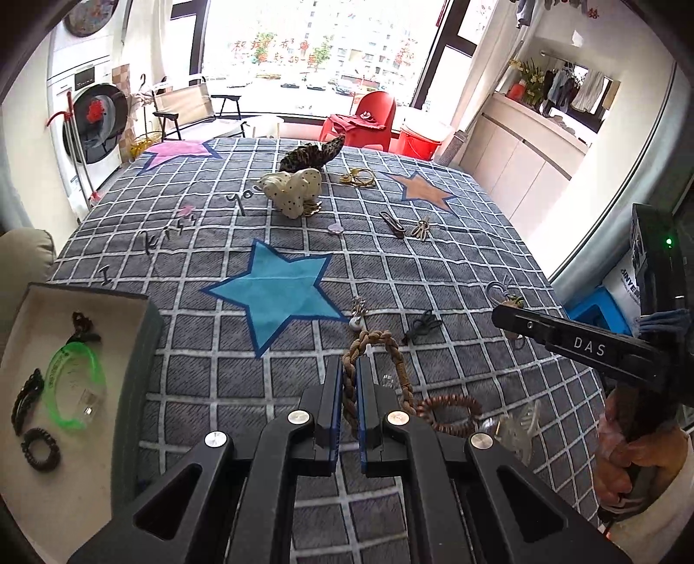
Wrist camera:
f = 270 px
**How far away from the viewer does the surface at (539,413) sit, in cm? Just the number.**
21.8

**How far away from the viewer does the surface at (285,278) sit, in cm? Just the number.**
25.3

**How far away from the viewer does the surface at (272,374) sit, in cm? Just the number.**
19.4

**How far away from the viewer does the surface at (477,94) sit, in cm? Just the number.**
142.6

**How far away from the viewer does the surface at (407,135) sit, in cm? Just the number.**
160.5

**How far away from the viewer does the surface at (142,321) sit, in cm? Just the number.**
15.5

